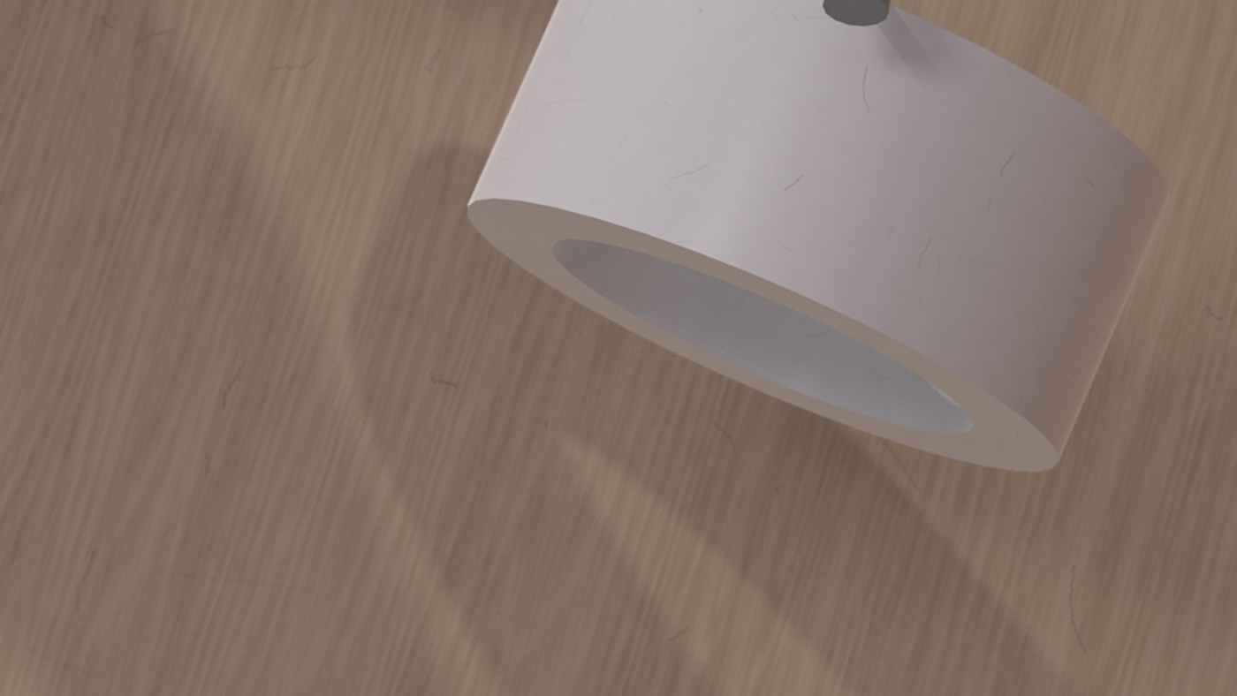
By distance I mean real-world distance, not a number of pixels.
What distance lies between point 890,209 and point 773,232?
0.02 m

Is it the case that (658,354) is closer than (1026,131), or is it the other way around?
(1026,131)

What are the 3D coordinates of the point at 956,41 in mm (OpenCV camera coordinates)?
(53, -48, 802)

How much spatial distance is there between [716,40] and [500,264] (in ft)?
0.63

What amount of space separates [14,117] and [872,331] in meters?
0.27

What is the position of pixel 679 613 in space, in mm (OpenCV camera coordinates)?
(12, 51, 971)

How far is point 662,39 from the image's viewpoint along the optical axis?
0.81 meters

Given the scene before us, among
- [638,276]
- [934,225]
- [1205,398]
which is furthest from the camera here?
[1205,398]

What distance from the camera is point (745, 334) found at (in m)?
0.89

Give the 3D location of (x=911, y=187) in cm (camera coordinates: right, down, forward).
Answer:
(4.6, -2.5, 79.8)

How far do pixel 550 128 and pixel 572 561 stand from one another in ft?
0.57

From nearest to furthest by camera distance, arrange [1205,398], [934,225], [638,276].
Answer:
[934,225] < [638,276] < [1205,398]

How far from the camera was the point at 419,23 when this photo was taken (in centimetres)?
100.3

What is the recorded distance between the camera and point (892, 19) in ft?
2.63

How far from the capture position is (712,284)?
88.4cm

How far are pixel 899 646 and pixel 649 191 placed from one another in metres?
0.19

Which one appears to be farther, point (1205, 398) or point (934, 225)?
point (1205, 398)

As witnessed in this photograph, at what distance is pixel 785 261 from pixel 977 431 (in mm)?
67

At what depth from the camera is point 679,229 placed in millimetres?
798

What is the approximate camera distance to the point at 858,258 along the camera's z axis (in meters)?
0.80

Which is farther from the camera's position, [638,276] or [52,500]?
[52,500]

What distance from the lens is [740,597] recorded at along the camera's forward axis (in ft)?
3.18

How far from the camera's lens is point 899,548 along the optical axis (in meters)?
0.97
